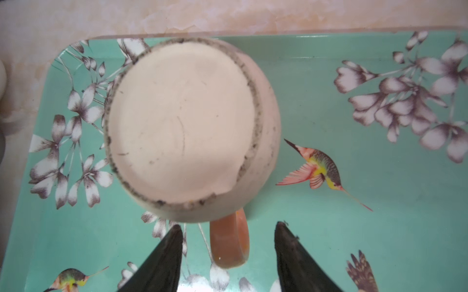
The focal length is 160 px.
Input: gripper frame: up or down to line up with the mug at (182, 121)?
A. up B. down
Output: A
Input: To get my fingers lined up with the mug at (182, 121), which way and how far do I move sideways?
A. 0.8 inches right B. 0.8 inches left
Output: B
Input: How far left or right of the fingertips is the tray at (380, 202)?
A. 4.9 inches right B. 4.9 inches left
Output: A
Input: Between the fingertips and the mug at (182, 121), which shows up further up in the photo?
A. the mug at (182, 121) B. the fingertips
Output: A
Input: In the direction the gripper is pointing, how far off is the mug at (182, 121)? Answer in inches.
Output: 0.2 inches
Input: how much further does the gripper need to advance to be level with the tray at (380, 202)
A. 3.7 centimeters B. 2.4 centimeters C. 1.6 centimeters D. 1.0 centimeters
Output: A
